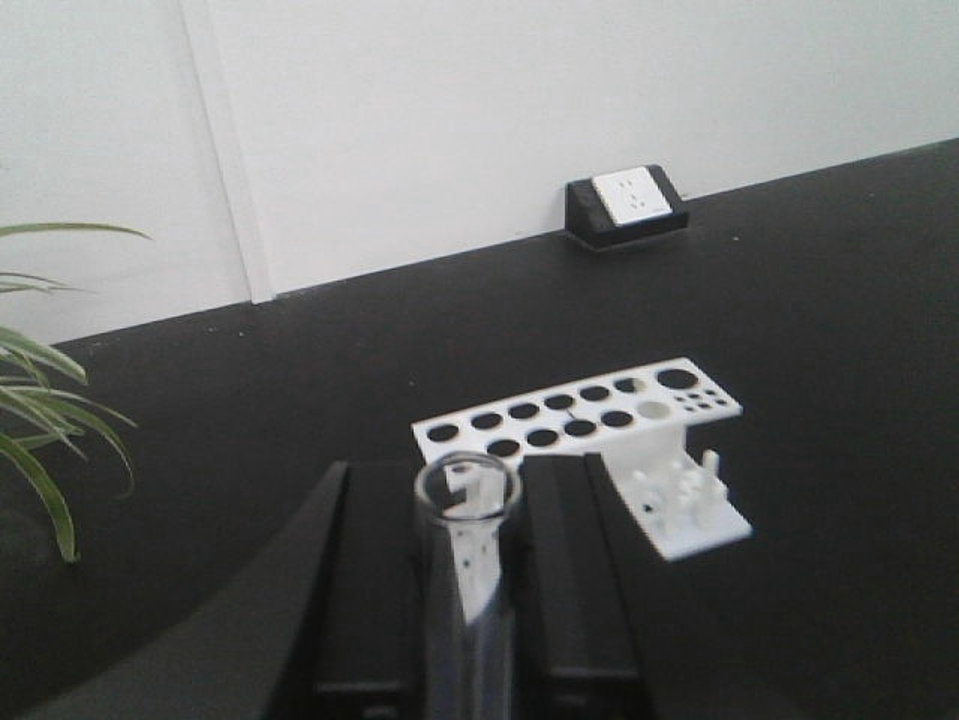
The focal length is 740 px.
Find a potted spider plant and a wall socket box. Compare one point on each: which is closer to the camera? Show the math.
Potted spider plant: at (41, 413), depth ≈ 46.2 cm
Wall socket box: at (615, 209), depth ≈ 99.1 cm
Depths: 46.2 < 99.1
Closer: potted spider plant
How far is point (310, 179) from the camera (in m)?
0.886
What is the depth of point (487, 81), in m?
0.916
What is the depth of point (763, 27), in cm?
103.2
